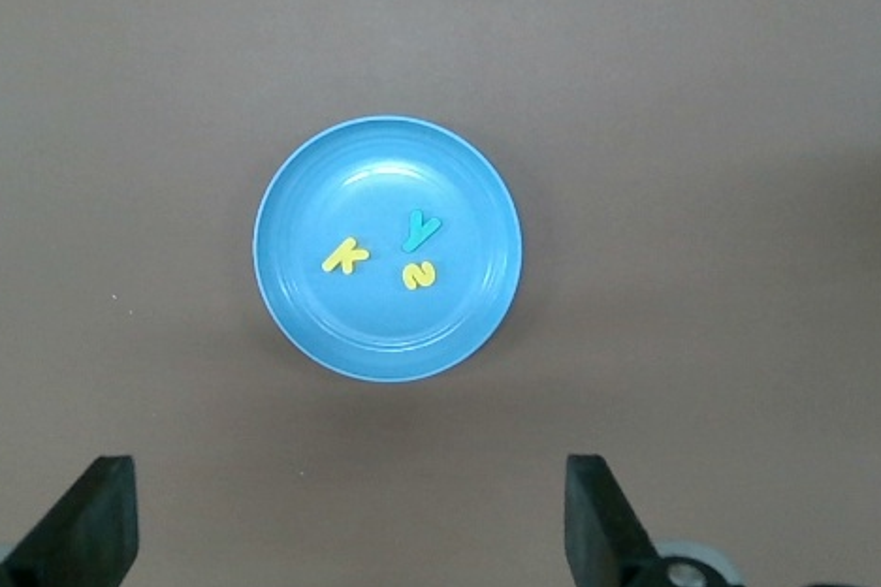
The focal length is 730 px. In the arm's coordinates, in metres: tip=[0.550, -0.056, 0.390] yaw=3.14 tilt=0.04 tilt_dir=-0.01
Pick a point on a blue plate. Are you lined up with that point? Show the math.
Blue plate: at (386, 224)
Going straight down, the gripper lands at: (406, 233)
Offset right in the picture: about -0.015 m
Offset up in the picture: about 0.007 m
Picture right, in the arm's axes = (cos(yaw), sin(yaw)) = (cos(3.14), sin(3.14)) = (-1.000, 0.002)
Picture up, in the arm's axes = (-sin(yaw), cos(yaw)) = (-0.002, -1.000)
Move = offset right * picture right + offset up * picture up = -0.015 * (-1.000, 0.002) + 0.007 * (-0.002, -1.000) = (0.015, -0.007) m
Goal = tip + move = (0.550, -0.056) + (0.015, -0.007) = (0.565, -0.063) m
Length of the move = sqrt(0.015^2 + (-0.007)^2) = 0.017 m
Lined up (within 0.02 m)? 0.017 < 0.02, so yes
